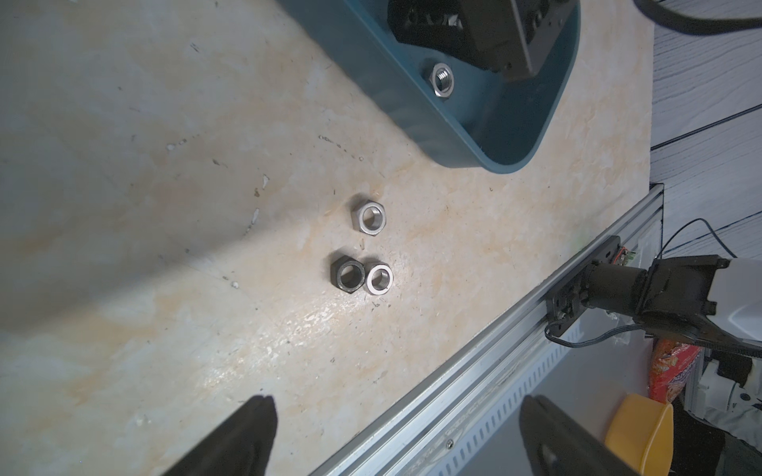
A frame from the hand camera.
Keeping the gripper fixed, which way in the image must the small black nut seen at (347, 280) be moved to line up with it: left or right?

Right

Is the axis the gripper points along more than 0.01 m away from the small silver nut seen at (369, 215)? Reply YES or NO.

YES

